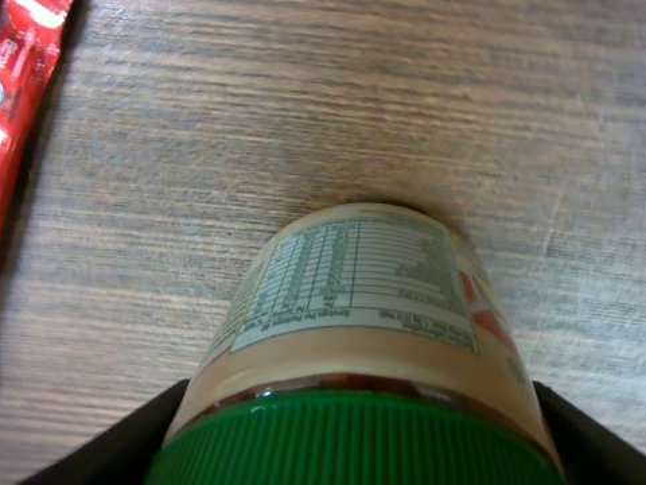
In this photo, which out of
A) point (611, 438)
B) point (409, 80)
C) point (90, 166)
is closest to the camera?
point (611, 438)

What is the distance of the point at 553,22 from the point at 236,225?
8.6 cm

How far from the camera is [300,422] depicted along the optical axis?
55mm

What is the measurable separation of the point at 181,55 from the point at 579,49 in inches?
3.34

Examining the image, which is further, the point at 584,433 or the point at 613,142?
the point at 613,142

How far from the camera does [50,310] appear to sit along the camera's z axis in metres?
0.139

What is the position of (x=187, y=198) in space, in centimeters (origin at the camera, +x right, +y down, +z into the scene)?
(-3.4, -1.1, 11.4)

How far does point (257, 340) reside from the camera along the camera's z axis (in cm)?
7.2

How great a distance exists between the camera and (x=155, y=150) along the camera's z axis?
109 mm

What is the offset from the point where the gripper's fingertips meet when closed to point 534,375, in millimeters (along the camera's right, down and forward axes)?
(57, 6, 34)

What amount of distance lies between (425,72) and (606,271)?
7.1 cm

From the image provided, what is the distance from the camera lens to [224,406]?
6.3cm

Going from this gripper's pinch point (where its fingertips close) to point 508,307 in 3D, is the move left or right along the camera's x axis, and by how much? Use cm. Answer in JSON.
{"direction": "right", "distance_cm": 4.4}

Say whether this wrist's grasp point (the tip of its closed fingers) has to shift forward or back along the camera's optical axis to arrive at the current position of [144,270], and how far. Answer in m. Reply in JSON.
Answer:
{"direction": "forward", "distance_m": 0.033}

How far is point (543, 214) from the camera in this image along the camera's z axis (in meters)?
0.104

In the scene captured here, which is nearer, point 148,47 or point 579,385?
point 148,47

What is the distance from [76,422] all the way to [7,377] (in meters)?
0.027

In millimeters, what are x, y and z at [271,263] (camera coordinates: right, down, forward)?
(-11, 5, 96)

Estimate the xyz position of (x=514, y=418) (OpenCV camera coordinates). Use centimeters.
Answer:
(2.8, 2.6, 6.2)

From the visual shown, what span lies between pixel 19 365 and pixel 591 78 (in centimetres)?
18.7

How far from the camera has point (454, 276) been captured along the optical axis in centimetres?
8.6

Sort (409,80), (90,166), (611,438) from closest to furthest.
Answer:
(611,438), (409,80), (90,166)

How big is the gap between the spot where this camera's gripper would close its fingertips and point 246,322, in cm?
3.4

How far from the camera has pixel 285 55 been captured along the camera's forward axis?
94 millimetres

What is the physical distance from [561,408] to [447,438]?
3.4cm

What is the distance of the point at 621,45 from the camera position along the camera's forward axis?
8.4cm

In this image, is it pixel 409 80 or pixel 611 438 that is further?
pixel 409 80
